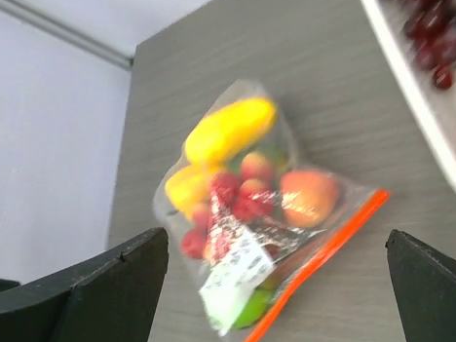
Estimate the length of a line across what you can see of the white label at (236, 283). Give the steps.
Physical span ≈ 5.0 cm
Edge pixels: (213, 266), (251, 295)
Span in the image = √((251 - 213)² + (295 - 266)²) = 48 px
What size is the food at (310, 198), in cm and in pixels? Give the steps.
Physical span ≈ 5.6 cm
Edge pixels: (283, 198), (337, 198)
Span in the image = 337 - 283 = 54 px
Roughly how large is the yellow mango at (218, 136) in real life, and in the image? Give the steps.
Physical span ≈ 12.3 cm
Edge pixels: (187, 158), (270, 101)
Span in the image = √((270 - 187)² + (158 - 101)²) = 101 px
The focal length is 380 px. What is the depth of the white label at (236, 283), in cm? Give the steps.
Distance from the camera = focal length · physical span / span in the image = 380 · 5.0 / 48 = 39.6 cm
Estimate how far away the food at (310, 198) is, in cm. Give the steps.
Distance from the camera = focal length · physical span / span in the image = 380 · 5.6 / 54 = 39.4 cm
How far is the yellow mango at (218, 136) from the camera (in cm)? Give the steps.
Distance from the camera = focal length · physical span / span in the image = 380 · 12.3 / 101 = 46.3 cm
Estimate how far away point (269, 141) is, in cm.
43.9
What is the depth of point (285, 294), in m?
0.39
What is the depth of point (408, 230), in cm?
37.3
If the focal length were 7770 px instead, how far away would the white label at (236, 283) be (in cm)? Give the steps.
Distance from the camera = focal length · physical span / span in the image = 7770 · 5.0 / 48 = 809.4 cm
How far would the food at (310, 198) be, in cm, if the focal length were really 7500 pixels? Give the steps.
Distance from the camera = focal length · physical span / span in the image = 7500 · 5.6 / 54 = 777.8 cm
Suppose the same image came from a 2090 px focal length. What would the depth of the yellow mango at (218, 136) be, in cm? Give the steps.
Distance from the camera = focal length · physical span / span in the image = 2090 · 12.3 / 101 = 254.5 cm
